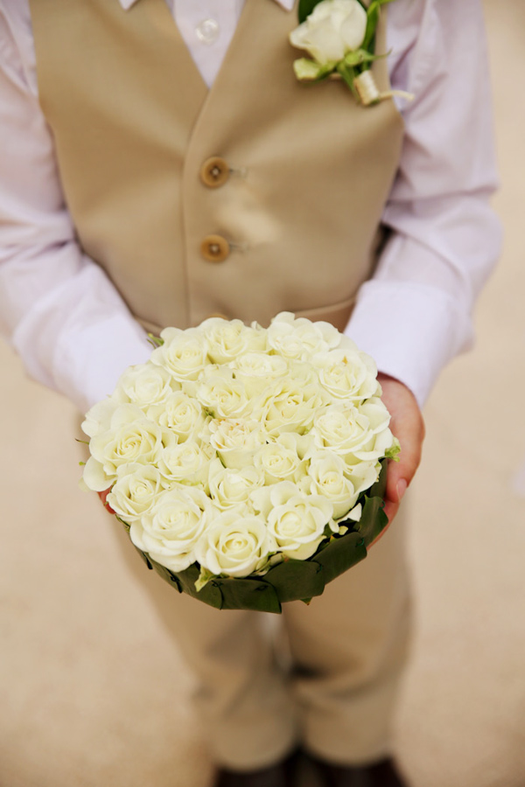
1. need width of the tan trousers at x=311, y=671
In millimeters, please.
201 mm
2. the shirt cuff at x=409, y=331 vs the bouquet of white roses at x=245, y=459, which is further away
The shirt cuff
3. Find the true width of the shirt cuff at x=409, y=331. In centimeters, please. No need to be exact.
8 cm
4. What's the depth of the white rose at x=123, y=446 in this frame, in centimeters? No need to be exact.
61 cm
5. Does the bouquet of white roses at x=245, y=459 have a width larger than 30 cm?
No
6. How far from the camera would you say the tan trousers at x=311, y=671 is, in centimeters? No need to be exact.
101 cm
